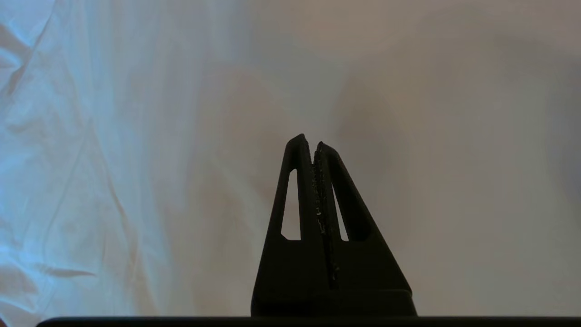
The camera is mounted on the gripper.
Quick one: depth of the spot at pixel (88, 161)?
0.259 m
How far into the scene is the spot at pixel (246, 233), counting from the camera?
0.171 m
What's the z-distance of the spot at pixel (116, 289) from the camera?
0.252 m
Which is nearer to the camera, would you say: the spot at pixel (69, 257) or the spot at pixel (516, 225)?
The spot at pixel (516, 225)
